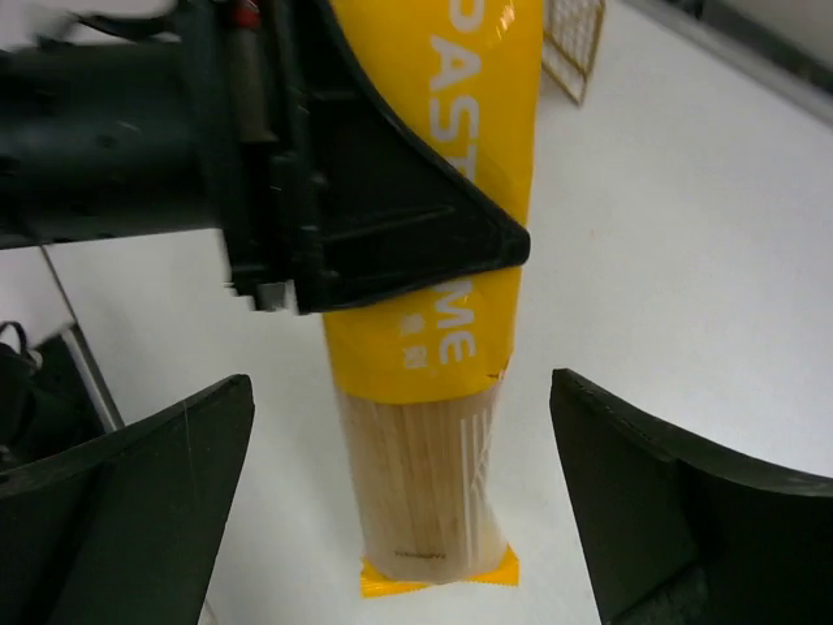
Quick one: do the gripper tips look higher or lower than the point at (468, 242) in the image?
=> Lower
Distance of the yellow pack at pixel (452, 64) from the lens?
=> About 0.149 m
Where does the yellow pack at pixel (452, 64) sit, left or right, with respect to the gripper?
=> Right
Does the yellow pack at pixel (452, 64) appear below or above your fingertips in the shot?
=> Above
